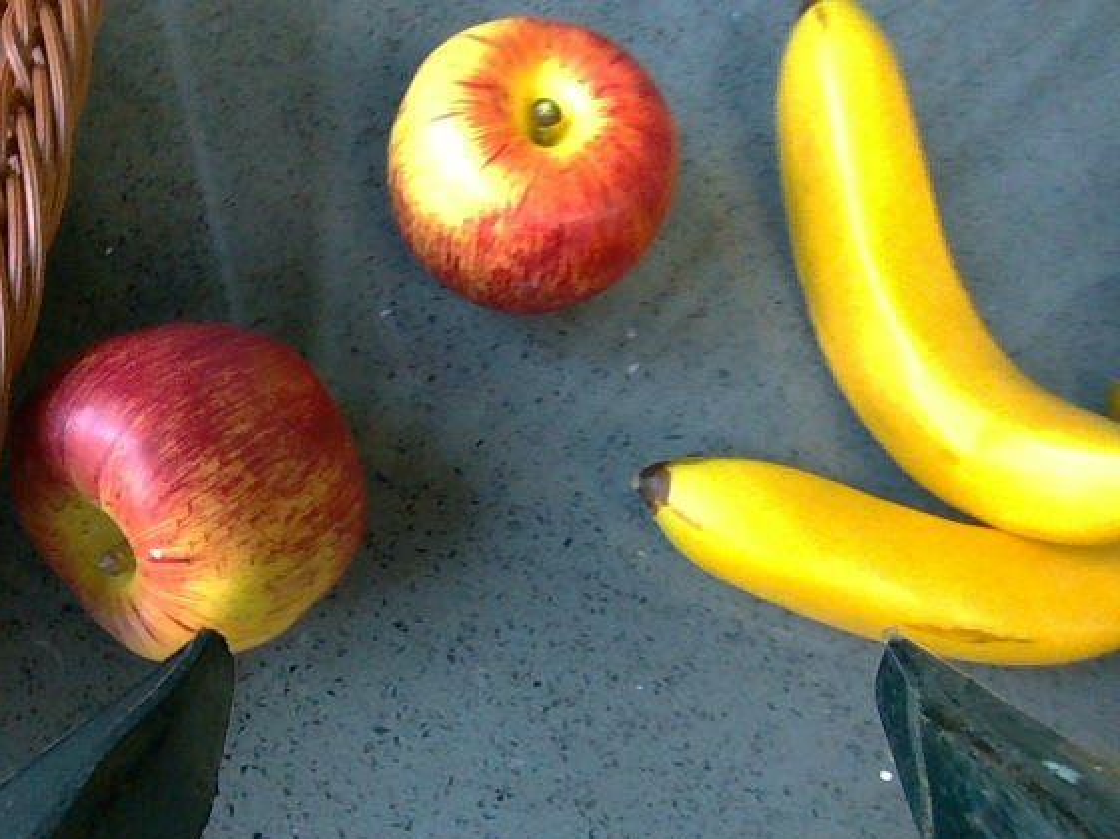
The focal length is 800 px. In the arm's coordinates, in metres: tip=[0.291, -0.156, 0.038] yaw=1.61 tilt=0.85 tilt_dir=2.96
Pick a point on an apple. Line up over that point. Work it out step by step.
Apple: at (187, 475)
Where the gripper would land: (387, 699)
Gap right in the image ≈ -0.051 m
Gap up in the image ≈ 0.035 m
Image right, in the arm's axes = (cos(yaw), sin(yaw)) = (cos(1.61), sin(1.61)) = (-0.039, 0.999)
Image up, in the arm's axes = (-sin(yaw), cos(yaw)) = (-0.999, -0.039)
Move = gap right · image right + gap up · image up = -0.051 · (-0.039, 0.999) + 0.035 · (-0.999, -0.039) = (-0.033, -0.052) m
New position = tip + move = (0.291, -0.156) + (-0.033, -0.052) = (0.258, -0.208) m
Distance to move = √((-0.033)² + (-0.052)²) = 0.062 m
Lined up before the move (within 0.02 m)? 0.062 ≥ 0.02, so no
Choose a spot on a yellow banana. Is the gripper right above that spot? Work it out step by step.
Yellow banana: at (1002, 449)
Where the gripper would land: (387, 699)
Gap right in the image ≈ 0.153 m
Gap up in the image ≈ 0.068 m
Image right, in the arm's axes = (cos(yaw), sin(yaw)) = (cos(1.61), sin(1.61)) = (-0.039, 0.999)
Image up, in the arm's axes = (-sin(yaw), cos(yaw)) = (-0.999, -0.039)
Move = gap right · image right + gap up · image up = 0.153 · (-0.039, 0.999) + 0.068 · (-0.999, -0.039) = (-0.074, 0.150) m
New position = tip + move = (0.291, -0.156) + (-0.074, 0.150) = (0.217, -0.006) m
Distance to move = √((-0.074)² + 0.150²) = 0.167 m
Lined up (within 0.02 m)? 0.167 ≥ 0.02, so no
